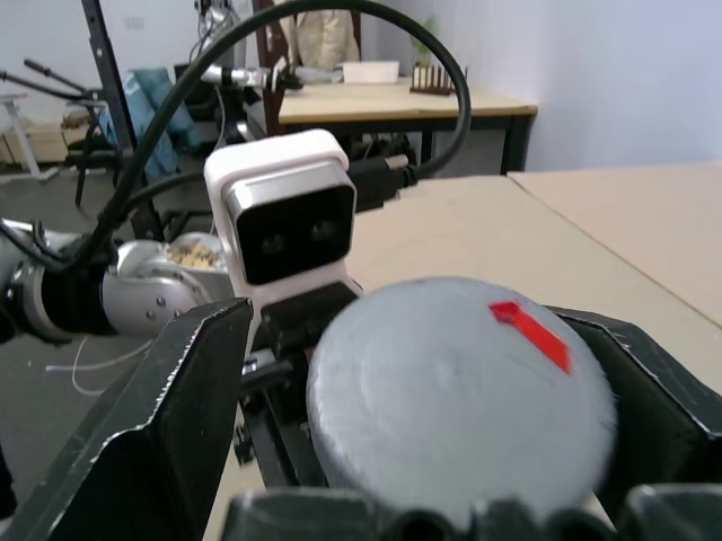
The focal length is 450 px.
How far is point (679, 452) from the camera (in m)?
0.060
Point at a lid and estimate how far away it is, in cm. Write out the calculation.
Pixel: (457, 393)
Edge pixels: (315, 355), (613, 448)
Apparent span = sqrt((613 - 315)^2 + (448 - 355)^2) = 312 px
Real span: about 4.7 cm
Distance = focal length * real span / apparent span = 450 * 4.7 / 312 = 6.8 cm
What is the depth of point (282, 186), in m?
0.139
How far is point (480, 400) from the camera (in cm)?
6.6
